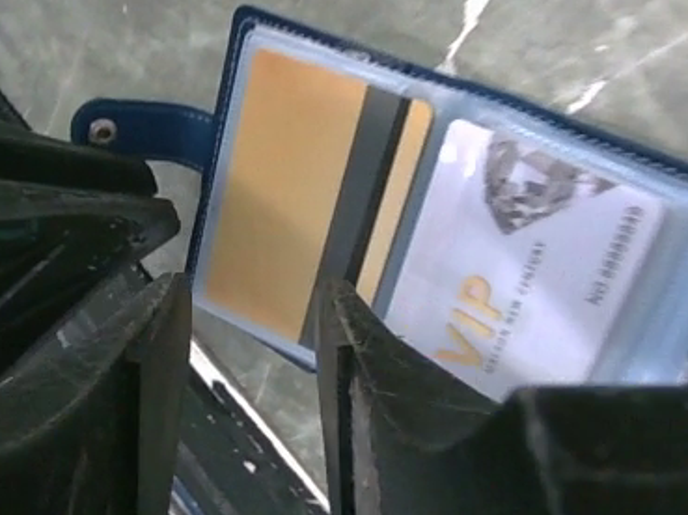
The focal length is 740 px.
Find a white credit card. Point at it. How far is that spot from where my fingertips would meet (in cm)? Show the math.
Where the fingertips would meet: at (265, 283), depth ~ 14.9 cm
White credit card: at (530, 247), depth ~ 17.6 cm
Forward = object depth - fingertip depth = 17.6 - 14.9 = 2.7 cm
Right of the fingertips ~ 6.3 cm
Down from the fingertips ~ -0.6 cm
Straight-line distance = sqrt(forward**2 + right**2 + down**2) = sqrt(2.7**2 + 6.3**2 + (-0.6)**2) = 6.9 cm
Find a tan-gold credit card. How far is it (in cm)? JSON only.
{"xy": [327, 148], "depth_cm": 20.8}
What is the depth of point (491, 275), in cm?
18.4
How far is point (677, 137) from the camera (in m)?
0.165
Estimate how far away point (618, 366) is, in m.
0.167
